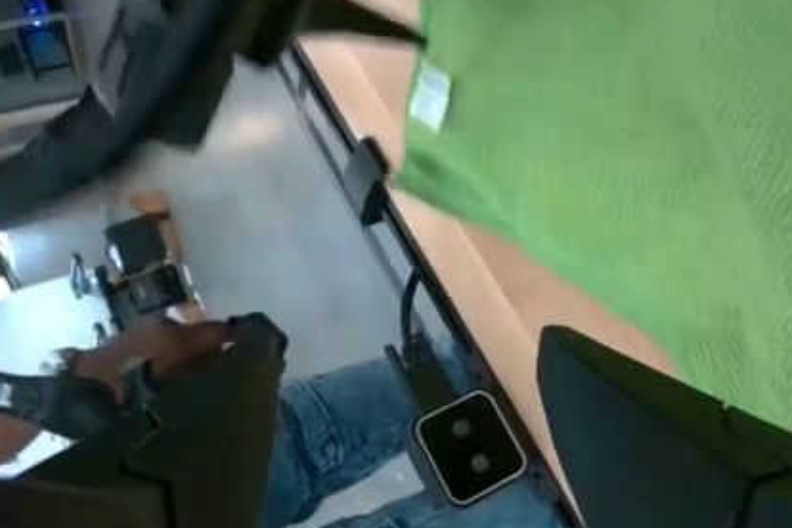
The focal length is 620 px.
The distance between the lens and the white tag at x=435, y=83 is 10 in.
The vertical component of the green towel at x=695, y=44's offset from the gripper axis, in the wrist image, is 2 in up.
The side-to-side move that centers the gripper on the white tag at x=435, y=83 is 1 in right.
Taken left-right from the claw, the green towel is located 3 in right.
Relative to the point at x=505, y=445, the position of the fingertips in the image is higher.
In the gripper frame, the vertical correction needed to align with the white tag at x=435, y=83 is 1 in up.
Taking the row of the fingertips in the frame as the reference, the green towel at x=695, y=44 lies above it.
